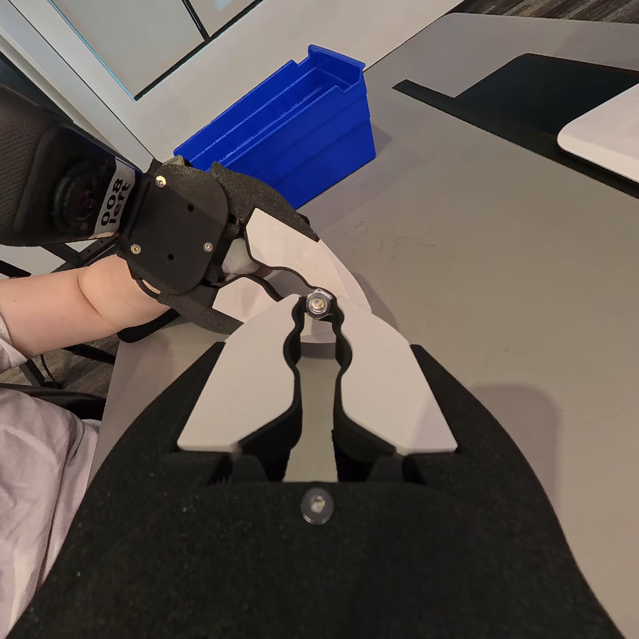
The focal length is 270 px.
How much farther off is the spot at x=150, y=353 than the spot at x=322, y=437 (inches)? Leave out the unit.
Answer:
6.1
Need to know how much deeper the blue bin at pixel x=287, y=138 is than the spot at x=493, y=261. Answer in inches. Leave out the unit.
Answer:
3.3
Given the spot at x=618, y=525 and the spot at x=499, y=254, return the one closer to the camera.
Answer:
spot at x=618, y=525
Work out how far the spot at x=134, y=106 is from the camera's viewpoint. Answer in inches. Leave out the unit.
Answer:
80.3
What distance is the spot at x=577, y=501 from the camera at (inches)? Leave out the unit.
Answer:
5.5
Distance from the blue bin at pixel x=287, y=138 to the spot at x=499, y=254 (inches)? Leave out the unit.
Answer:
10.1
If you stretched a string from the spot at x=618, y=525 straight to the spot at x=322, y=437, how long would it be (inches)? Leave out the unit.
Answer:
6.5
